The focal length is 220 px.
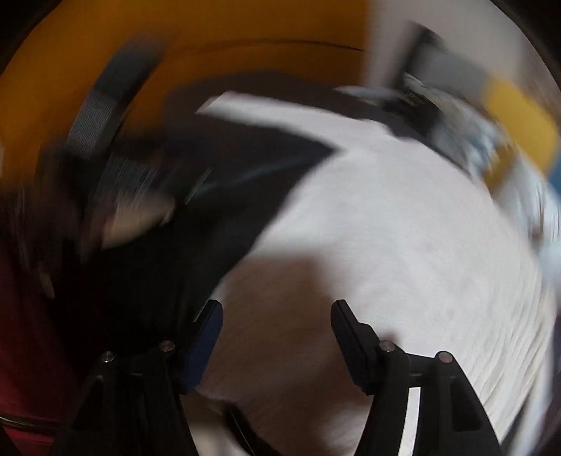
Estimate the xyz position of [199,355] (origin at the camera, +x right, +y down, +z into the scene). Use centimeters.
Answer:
(-3.3, 4.8, 8.2)

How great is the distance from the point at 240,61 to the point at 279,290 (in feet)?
3.533

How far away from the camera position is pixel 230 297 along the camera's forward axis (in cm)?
19.0

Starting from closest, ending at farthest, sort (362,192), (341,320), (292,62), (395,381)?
(395,381) → (341,320) → (362,192) → (292,62)

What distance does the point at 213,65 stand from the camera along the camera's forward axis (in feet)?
2.316

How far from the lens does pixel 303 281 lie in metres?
0.202

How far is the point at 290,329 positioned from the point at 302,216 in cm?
12.5

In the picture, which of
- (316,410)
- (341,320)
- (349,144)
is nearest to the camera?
(341,320)

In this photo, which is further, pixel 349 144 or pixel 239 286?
pixel 349 144

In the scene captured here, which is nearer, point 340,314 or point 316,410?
point 340,314

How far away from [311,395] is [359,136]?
1.354ft

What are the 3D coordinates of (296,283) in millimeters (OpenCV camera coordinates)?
(19, 36, 200)

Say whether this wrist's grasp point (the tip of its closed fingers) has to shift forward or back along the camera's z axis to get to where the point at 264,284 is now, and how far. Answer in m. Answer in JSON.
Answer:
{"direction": "forward", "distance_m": 0.069}

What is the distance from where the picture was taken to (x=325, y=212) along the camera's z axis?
24.8 cm

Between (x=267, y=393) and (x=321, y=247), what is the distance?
15.0 cm

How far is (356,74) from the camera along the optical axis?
3.289 feet

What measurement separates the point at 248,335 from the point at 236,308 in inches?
1.07

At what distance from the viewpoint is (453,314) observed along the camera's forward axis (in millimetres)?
176

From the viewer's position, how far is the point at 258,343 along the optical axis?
0.169 m

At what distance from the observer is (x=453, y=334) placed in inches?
6.38

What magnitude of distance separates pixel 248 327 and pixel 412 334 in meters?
0.159

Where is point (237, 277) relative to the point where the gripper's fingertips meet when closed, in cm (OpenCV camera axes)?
(-3.8, -0.6, 7.1)

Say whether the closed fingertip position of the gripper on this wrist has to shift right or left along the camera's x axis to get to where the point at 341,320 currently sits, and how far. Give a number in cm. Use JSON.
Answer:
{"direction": "right", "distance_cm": 3.2}

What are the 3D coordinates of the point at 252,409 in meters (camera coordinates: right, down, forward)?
(-0.019, 0.131, 0.136)

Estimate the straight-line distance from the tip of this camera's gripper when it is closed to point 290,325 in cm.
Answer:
6.0

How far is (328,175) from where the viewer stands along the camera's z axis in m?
0.285

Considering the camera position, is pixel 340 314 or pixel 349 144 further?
pixel 349 144
